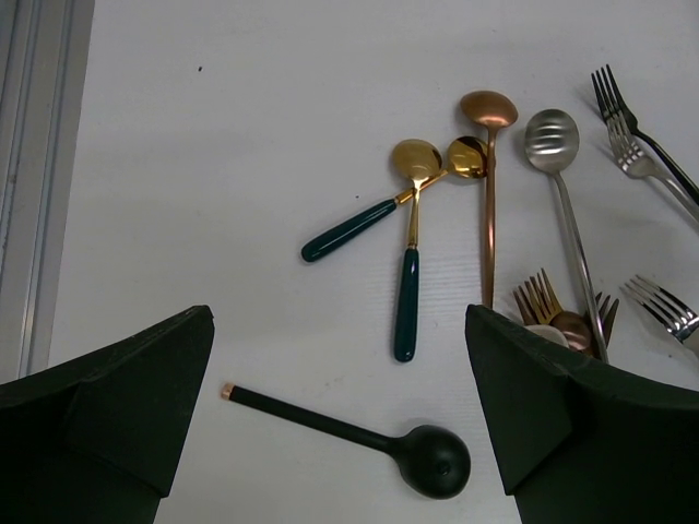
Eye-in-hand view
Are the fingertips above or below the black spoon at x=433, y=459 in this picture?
In the picture, the fingertips are above the black spoon at x=433, y=459.

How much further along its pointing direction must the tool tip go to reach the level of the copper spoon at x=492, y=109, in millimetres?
Around 242mm forward.

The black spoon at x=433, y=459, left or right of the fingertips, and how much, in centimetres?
Should be 5.8cm right.

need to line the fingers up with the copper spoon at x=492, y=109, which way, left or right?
Looks like right.

